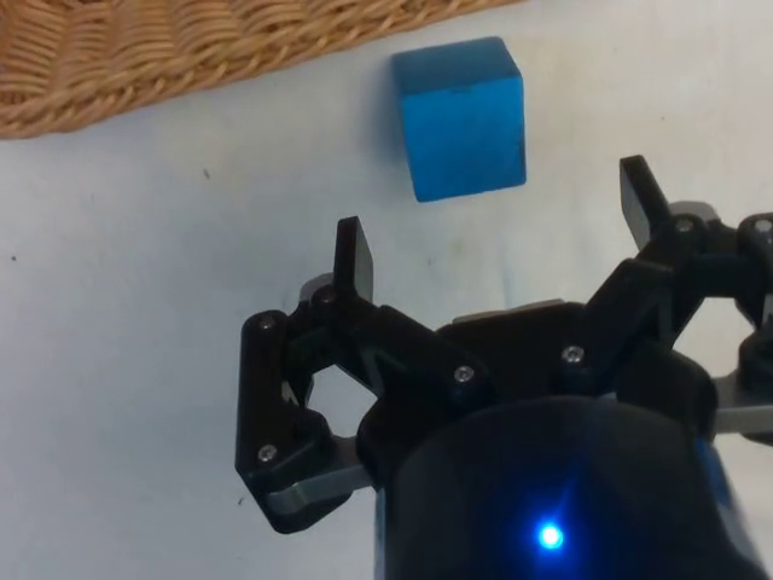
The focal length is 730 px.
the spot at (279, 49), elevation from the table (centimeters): 6.3
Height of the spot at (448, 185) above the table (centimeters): 5.0
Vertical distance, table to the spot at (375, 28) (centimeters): 6.4
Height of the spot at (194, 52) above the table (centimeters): 5.9
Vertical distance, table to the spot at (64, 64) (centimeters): 4.7
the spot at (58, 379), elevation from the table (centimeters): 0.0
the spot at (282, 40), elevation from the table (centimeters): 6.4
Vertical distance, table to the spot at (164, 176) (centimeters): 0.0
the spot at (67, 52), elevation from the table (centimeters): 3.9
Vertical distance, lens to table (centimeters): 32.5
